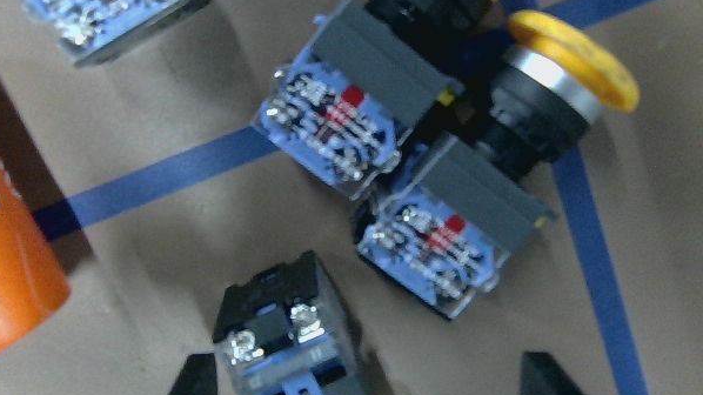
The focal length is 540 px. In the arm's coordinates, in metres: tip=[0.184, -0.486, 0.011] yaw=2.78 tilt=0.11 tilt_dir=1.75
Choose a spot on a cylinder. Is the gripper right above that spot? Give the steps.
Cylinder: pixel (9, 283)
Where the gripper would land: (366, 339)
Offset right in the image ≈ -0.088 m
Offset up in the image ≈ 0.037 m
Image right, in the arm's axes = (cos(yaw), sin(yaw)) = (cos(2.78), sin(2.78)) = (-0.935, 0.354)
Image up, in the arm's axes = (-sin(yaw), cos(yaw)) = (-0.354, -0.935)
Move = offset right × image right + offset up × image up = -0.088 × (-0.935, 0.354) + 0.037 × (-0.354, -0.935) = (0.069, -0.066) m
New position = tip + move = (0.184, -0.486) + (0.069, -0.066) = (0.253, -0.552) m
Length of the move = √(0.069² + (-0.066)²) = 0.095 m
Lined up (within 0.02 m)? 0.095 ≥ 0.02, so no
